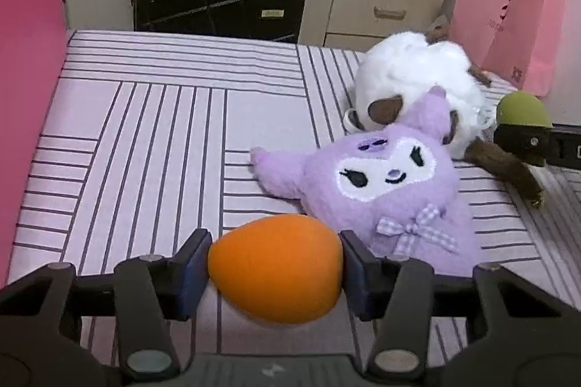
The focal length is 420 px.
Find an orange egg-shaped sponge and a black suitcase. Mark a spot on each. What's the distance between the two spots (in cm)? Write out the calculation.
Orange egg-shaped sponge: pixel (278, 267), depth ≈ 13.0 cm
Black suitcase: pixel (263, 2), depth ≈ 82.5 cm
Gap across the image ≈ 32.1 cm
Depth gap = 82.5 − 13.0 = 69.5 cm
Total distance = √(gap across the image² + depth gap²) = √(32.1² + 69.5²) = 76.6 cm
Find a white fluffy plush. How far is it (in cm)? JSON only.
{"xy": [404, 66], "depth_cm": 22.5}
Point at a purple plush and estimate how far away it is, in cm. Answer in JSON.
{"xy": [388, 186], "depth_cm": 18.0}
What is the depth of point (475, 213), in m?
0.226
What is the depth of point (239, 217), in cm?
20.1
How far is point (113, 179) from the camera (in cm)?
20.7
